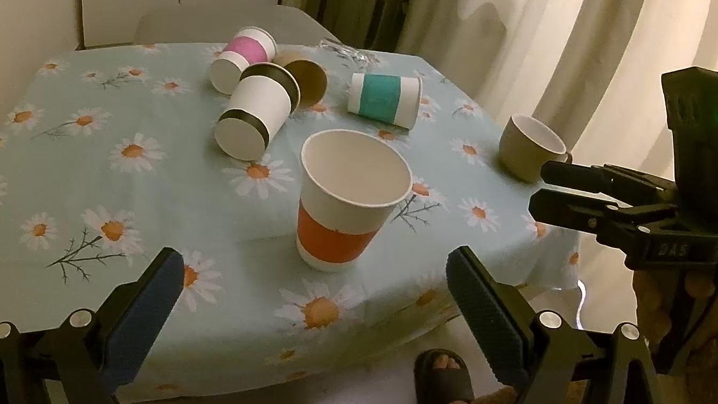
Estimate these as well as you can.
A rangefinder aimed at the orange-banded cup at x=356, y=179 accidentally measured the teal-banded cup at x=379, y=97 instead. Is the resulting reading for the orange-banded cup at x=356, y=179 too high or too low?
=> Too high
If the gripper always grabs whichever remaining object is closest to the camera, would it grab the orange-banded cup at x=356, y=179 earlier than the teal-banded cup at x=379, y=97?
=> Yes
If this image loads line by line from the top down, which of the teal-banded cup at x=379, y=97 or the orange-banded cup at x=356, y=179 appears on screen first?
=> The teal-banded cup
